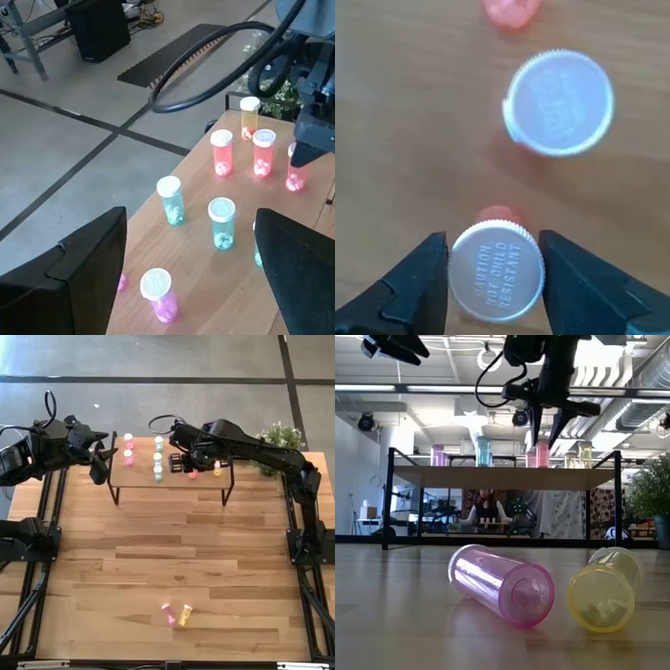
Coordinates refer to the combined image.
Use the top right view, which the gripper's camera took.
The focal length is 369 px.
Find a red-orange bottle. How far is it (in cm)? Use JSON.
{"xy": [498, 276], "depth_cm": 9.6}
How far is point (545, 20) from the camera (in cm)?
15.0
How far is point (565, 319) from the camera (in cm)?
8.3
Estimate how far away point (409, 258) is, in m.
0.09
